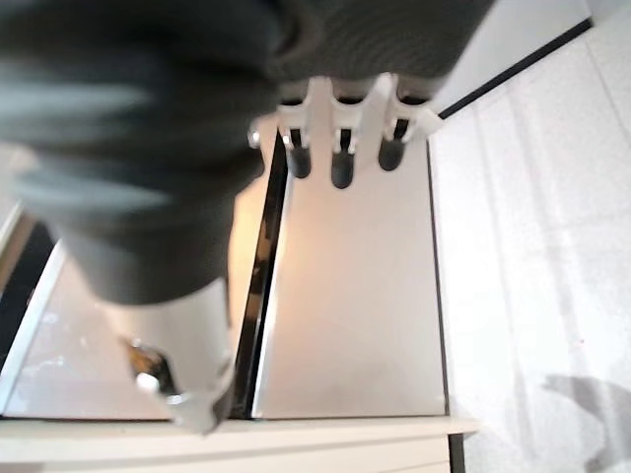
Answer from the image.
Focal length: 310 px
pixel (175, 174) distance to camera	0.06 meters
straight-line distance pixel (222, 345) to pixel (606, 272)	0.90 meters
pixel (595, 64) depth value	0.86 meters
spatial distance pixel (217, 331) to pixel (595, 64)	1.27 meters
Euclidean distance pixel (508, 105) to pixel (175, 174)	1.31 meters
